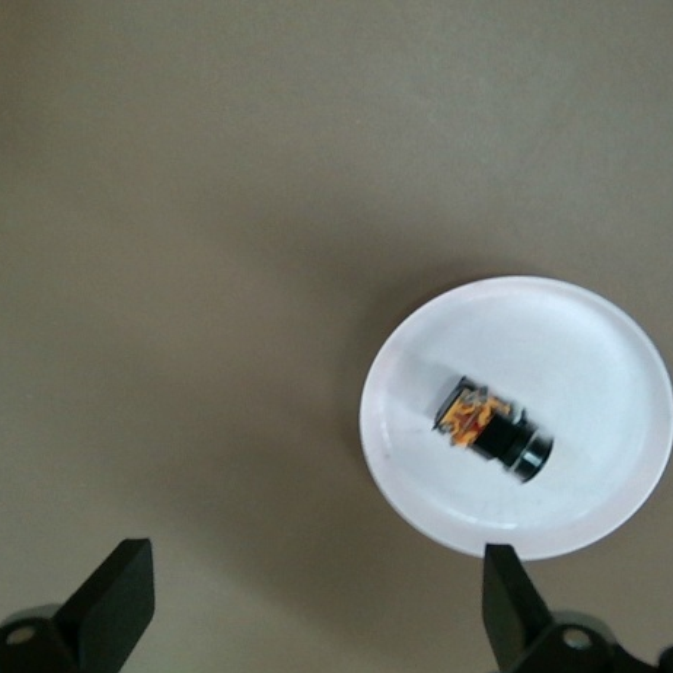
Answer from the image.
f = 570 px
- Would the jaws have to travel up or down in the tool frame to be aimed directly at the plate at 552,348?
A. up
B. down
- A
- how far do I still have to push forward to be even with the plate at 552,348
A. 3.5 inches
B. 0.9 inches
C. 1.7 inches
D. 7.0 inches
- D
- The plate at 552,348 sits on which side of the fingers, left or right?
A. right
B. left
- A
